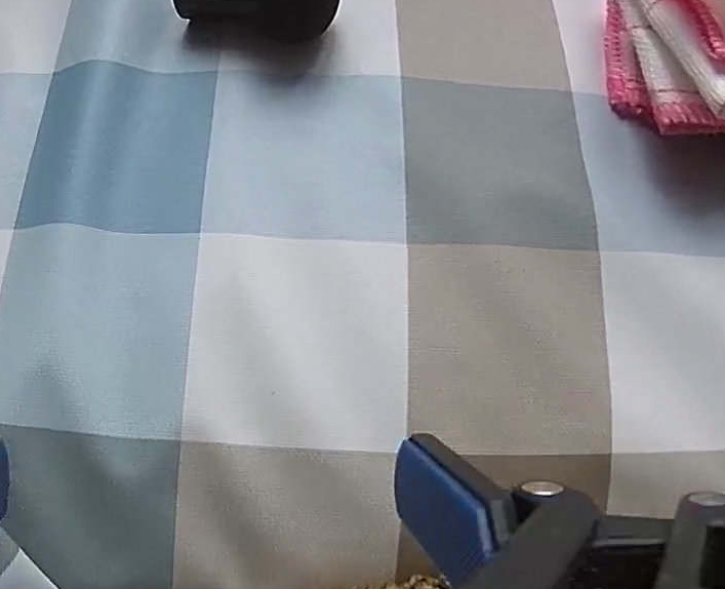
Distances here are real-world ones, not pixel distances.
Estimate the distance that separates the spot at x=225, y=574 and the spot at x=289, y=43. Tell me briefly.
Just about 17.4 centimeters.
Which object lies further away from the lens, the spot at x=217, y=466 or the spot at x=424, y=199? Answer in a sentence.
The spot at x=424, y=199, it's more distant.
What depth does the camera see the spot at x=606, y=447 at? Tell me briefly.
Around 21.7 centimeters.
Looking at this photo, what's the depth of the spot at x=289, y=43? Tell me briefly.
About 25.6 centimeters.
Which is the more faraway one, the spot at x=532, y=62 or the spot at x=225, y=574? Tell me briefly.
Farther: the spot at x=532, y=62
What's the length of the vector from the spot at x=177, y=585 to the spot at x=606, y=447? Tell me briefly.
Looks like 13.0 centimeters.
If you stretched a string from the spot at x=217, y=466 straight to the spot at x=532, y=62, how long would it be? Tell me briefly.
approx 17.7 centimeters
